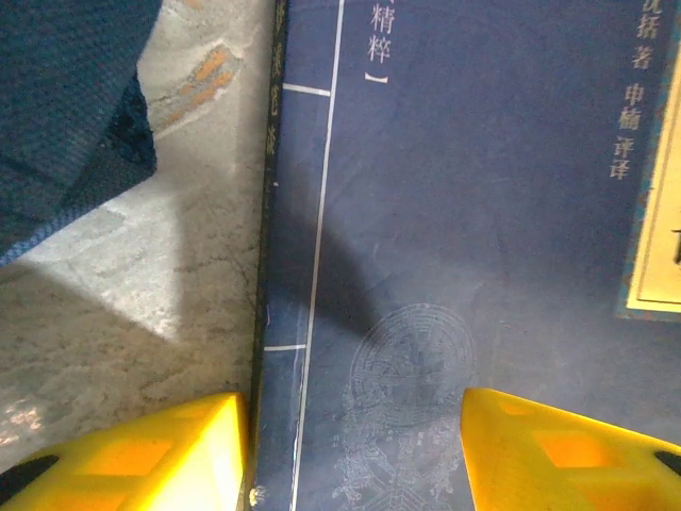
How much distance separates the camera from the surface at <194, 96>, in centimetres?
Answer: 7.3 cm
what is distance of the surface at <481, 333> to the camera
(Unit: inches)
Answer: 3.9 in
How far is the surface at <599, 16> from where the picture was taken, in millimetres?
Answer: 90 mm
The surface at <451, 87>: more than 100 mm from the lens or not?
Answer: no
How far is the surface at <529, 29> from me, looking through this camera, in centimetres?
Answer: 8.7 cm
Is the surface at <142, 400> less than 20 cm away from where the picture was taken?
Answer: yes
